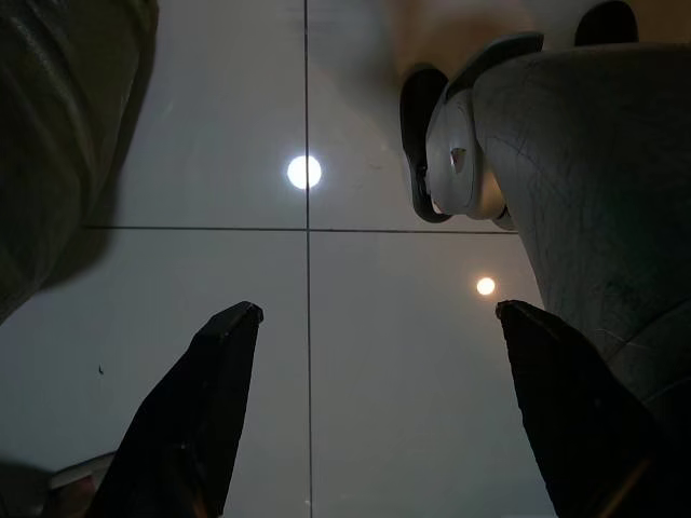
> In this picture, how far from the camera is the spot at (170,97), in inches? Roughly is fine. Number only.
23
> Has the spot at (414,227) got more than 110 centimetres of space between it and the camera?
No
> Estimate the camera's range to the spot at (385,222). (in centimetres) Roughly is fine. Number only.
65
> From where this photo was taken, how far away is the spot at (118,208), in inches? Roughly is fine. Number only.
25
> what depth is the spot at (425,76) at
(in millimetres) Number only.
554
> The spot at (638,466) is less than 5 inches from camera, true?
Yes
